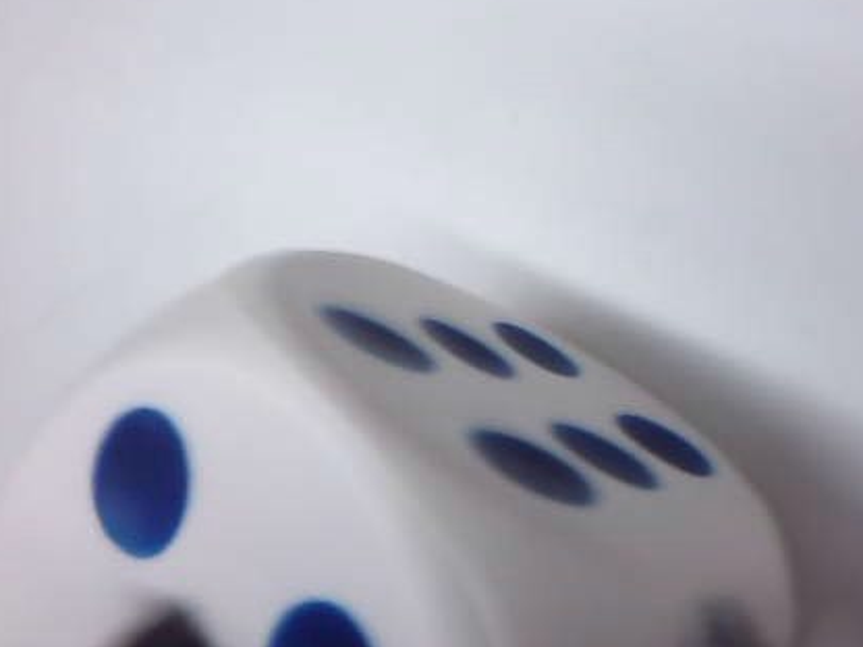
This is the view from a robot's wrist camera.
1. side-to-side offset of the dice at (374, 521) from fingertips
I need it in millimetres. Tell me briefly.
Best guess: 6 mm left.
